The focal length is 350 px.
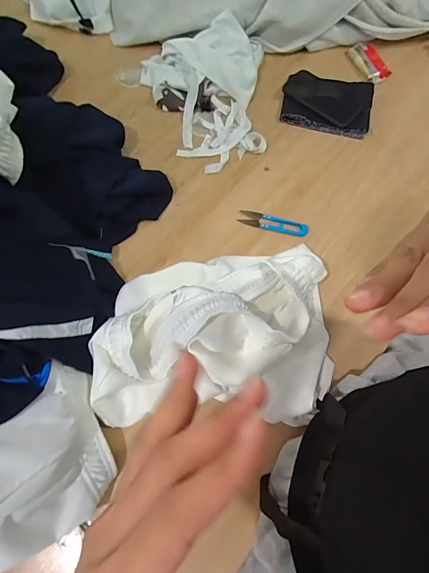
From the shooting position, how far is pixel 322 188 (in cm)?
64.2

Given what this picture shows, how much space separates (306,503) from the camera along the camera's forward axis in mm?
369

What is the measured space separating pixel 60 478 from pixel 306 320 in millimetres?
353

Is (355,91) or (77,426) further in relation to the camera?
(355,91)

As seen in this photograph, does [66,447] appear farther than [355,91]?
No

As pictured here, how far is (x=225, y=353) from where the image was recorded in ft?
1.509

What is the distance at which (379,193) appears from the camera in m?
0.643

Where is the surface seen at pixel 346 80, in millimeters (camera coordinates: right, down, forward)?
(278, -435, 748)

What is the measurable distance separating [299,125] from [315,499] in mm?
639

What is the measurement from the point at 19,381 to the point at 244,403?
32.5cm

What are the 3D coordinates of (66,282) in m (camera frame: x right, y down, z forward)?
(-0.191, -0.005, 0.455)

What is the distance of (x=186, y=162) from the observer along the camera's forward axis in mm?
668

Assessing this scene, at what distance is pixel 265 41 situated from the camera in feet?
2.490

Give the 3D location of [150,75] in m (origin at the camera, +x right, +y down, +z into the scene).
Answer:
(-0.133, -0.438, 0.736)

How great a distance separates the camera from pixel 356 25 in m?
0.744

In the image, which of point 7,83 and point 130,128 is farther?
point 130,128

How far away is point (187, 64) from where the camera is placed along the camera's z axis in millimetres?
718

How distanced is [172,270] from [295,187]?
293mm

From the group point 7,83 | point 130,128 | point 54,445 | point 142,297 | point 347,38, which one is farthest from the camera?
point 347,38

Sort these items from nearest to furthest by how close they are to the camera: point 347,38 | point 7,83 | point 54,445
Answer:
1. point 54,445
2. point 7,83
3. point 347,38

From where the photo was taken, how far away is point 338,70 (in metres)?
0.766

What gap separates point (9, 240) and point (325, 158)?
1.830 ft

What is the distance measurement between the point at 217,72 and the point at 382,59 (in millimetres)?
368
